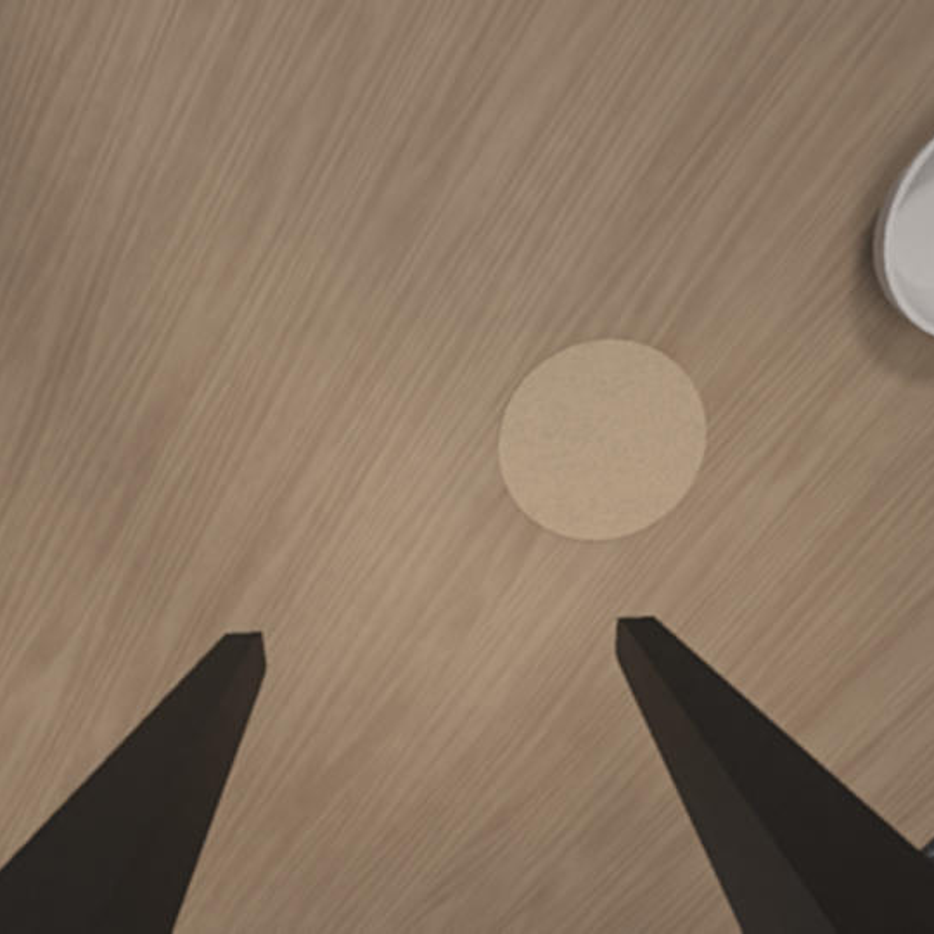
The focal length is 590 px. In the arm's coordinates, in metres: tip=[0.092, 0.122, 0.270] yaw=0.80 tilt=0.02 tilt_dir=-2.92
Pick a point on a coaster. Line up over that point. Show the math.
Coaster: at (601, 440)
Where the gripper would land: (437, 433)
Error right in the picture ≈ 0.081 m
Error up in the picture ≈ -0.006 m
Picture right, in the arm's axes = (cos(yaw), sin(yaw)) = (cos(0.80), sin(0.80)) = (0.697, 0.717)
Picture up, in the arm's axes = (-sin(yaw), cos(yaw)) = (-0.717, 0.697)
Move = error right · picture right + error up · picture up = 0.081 · (0.697, 0.717) + (-0.006) · (-0.717, 0.697) = (0.061, 0.054) m
Target = tip + move = (0.092, 0.122) + (0.061, 0.054) = (0.153, 0.176) m
Length of the move = √(0.061² + 0.054²) = 0.081 m
Lined up before moving (within 0.02 m)? 0.081 ≥ 0.02, so no
